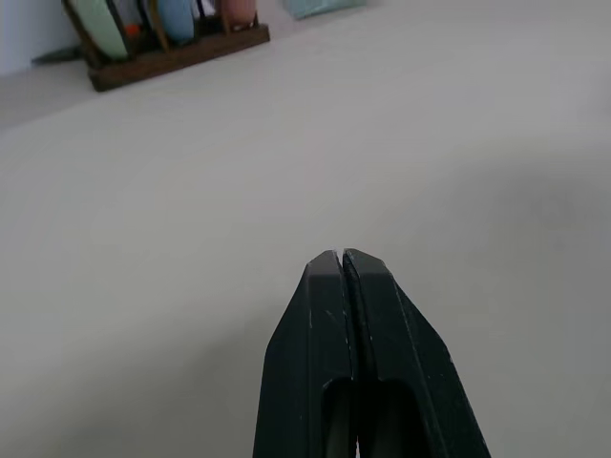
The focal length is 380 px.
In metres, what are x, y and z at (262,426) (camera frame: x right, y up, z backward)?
(-0.006, -0.028, -0.054)

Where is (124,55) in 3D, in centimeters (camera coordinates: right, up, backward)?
(-19.6, 19.0, -40.4)

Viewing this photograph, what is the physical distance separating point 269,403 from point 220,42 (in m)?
0.465

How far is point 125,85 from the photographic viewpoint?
42.0 cm

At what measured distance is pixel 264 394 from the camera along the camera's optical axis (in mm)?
58

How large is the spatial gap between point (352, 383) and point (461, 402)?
0.055 feet

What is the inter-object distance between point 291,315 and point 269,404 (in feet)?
0.057

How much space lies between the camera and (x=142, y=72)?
0.416 meters

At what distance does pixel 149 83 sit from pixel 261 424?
442 mm

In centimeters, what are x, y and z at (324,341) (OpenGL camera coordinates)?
(0.3, -1.8, -6.3)

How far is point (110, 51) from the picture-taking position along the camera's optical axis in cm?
39.7

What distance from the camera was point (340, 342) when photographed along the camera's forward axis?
0.206 ft

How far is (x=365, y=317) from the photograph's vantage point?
0.222 ft

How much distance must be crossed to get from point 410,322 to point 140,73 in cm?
44.5

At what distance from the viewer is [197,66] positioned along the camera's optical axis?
0.434m

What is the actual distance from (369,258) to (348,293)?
1.5 centimetres

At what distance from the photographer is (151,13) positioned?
41.1 centimetres

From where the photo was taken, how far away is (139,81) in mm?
423
